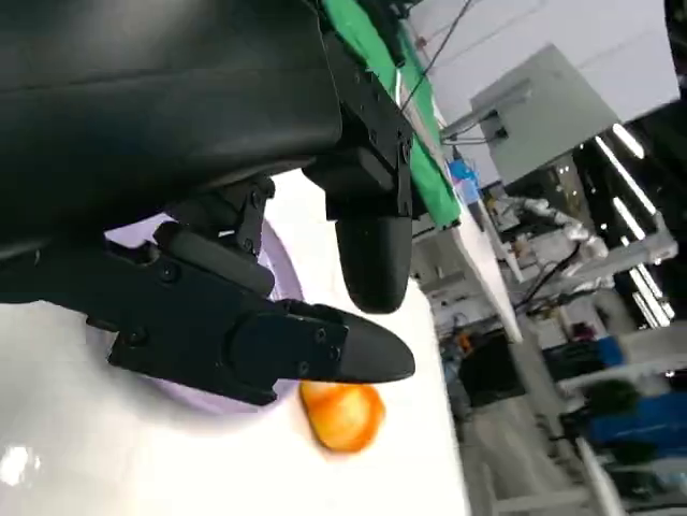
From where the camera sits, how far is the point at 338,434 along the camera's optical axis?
373 millimetres

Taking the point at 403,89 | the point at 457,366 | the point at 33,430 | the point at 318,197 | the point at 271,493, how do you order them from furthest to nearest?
the point at 457,366 → the point at 403,89 → the point at 318,197 → the point at 271,493 → the point at 33,430

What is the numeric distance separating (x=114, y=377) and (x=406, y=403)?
41.8cm

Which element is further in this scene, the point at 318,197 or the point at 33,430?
the point at 318,197

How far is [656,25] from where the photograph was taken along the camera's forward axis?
2.090 metres

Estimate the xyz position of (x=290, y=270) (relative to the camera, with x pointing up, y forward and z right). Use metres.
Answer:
(-0.010, 0.412, -0.057)

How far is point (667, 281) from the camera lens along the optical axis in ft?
13.416

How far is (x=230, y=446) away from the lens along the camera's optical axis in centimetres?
29.4

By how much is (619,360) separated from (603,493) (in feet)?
7.512

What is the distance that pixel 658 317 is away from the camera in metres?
4.127

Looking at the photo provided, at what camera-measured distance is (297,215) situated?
0.526 meters

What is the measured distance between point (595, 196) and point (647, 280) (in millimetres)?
1009

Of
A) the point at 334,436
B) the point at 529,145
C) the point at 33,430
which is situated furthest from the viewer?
the point at 529,145

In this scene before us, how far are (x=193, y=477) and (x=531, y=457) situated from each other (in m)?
3.894

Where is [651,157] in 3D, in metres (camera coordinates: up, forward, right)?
(0.960, 3.914, 2.827)

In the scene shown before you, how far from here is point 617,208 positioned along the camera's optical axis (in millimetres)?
4008

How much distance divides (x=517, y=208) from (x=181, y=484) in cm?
269.7

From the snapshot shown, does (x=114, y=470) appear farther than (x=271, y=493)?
No

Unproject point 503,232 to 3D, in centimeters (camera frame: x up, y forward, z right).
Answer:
(20.3, 318.2, 116.5)

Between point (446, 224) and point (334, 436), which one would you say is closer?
point (334, 436)

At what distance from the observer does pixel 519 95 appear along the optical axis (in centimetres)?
155.0

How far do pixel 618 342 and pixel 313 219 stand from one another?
15.564 feet

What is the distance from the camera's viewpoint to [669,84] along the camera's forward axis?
2.325 metres
